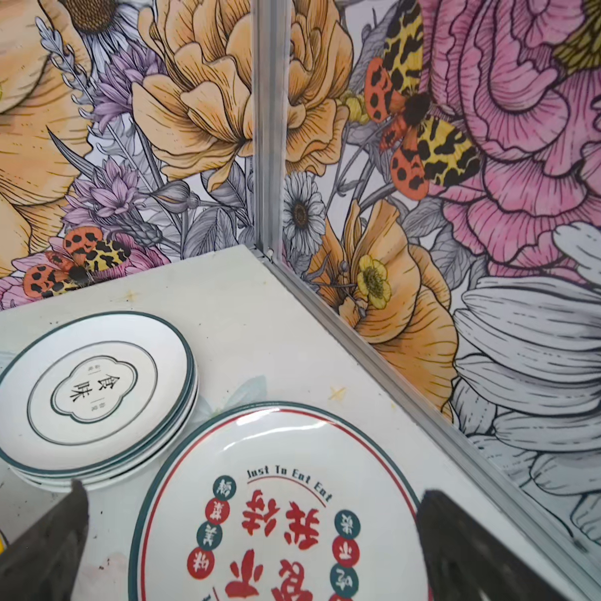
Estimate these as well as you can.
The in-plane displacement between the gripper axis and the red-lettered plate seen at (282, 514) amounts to 24 mm to the right and 150 mm down.
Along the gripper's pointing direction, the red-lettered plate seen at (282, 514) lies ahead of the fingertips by 103 mm.
